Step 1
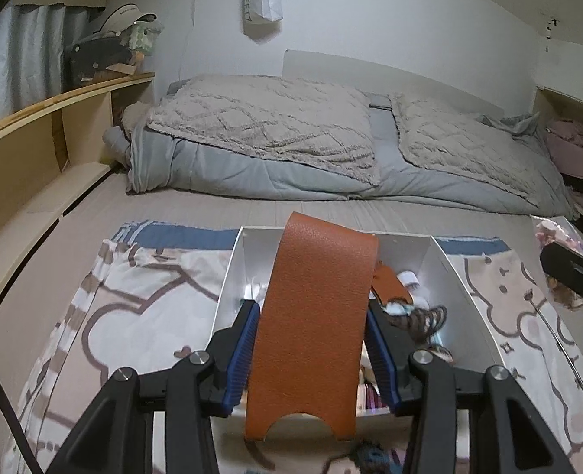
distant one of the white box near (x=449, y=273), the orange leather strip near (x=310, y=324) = The white box.
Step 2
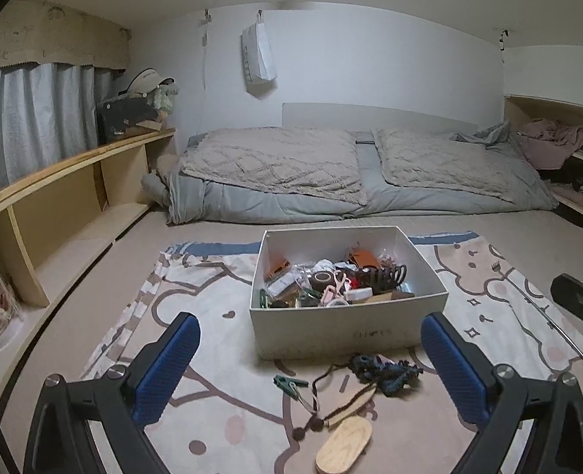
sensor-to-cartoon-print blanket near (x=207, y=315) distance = 48.1 centimeters.
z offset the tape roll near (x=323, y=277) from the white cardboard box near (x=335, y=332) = 12.8 centimeters.
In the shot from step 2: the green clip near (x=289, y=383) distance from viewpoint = 34.1 centimeters.
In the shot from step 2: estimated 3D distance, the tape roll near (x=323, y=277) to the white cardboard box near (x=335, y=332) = 14.3 centimeters.
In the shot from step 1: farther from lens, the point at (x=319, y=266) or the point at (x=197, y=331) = The point at (x=197, y=331).
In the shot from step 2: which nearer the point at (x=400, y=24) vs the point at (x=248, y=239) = The point at (x=248, y=239).
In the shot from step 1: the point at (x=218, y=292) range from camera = 40.7 centimeters.
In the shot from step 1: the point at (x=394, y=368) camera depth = 7.1 centimeters.
